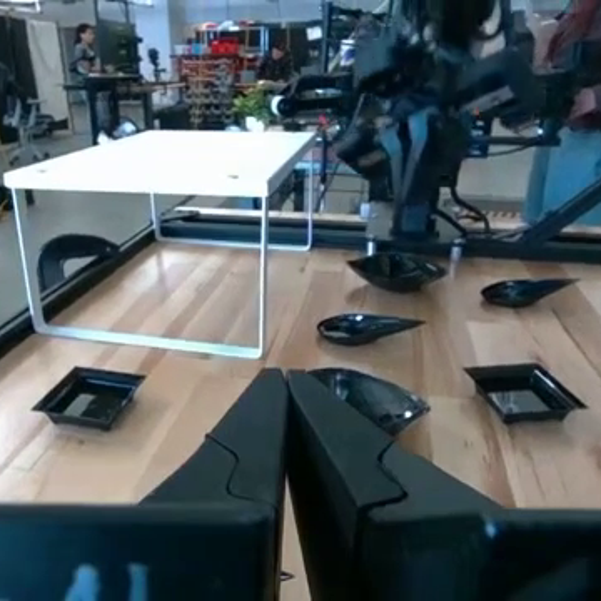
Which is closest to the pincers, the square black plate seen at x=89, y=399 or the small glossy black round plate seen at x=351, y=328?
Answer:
The square black plate
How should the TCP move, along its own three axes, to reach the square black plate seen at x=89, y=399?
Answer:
Left: 5.1 inches, down: 6.1 inches, forward: 10.6 inches
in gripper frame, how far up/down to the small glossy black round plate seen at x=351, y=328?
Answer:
Down: 5.5 inches
